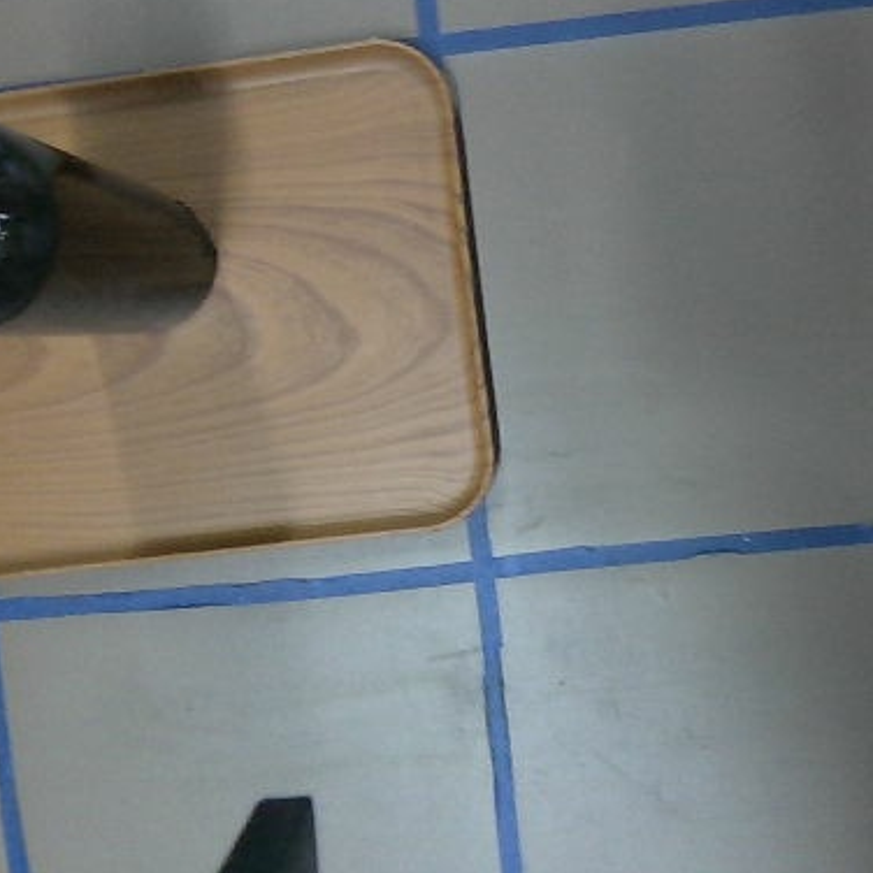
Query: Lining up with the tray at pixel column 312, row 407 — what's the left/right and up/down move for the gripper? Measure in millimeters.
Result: left by 125 millimetres, then up by 33 millimetres
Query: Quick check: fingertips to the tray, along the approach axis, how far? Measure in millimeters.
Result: 345 millimetres
